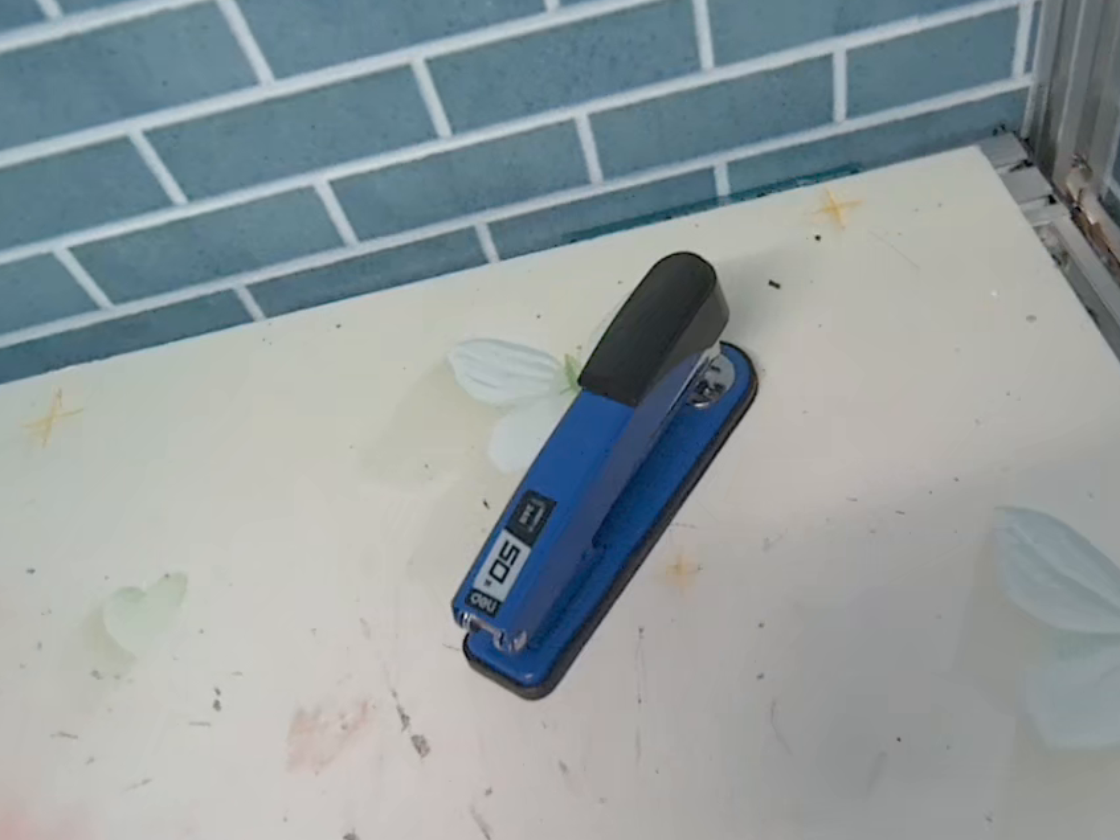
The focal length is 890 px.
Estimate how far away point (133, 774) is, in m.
0.30
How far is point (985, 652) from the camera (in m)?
0.29
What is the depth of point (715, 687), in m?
0.29
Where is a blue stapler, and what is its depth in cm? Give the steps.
Position in the image: (654, 412)
Opposite edges: (481, 671), (723, 296)
Apparent size = sqrt((723 - 481)^2 + (671 - 296)^2) = 446 px
Real size: about 15.7 cm
Depth = focal length * real size / apparent size = 890 * 15.7 / 446 = 31.3 cm
